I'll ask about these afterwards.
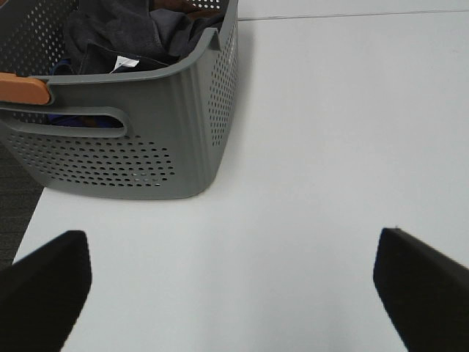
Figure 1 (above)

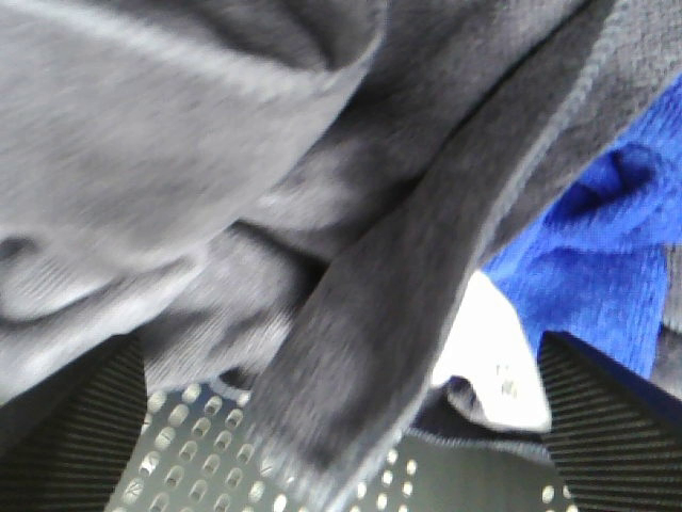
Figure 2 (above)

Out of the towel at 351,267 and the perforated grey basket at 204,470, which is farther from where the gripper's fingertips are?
the perforated grey basket
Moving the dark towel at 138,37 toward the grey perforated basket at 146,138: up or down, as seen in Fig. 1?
down
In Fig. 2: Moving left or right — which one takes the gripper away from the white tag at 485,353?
left
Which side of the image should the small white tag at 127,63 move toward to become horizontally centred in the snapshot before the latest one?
right
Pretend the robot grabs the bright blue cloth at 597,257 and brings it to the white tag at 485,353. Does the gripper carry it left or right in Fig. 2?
left
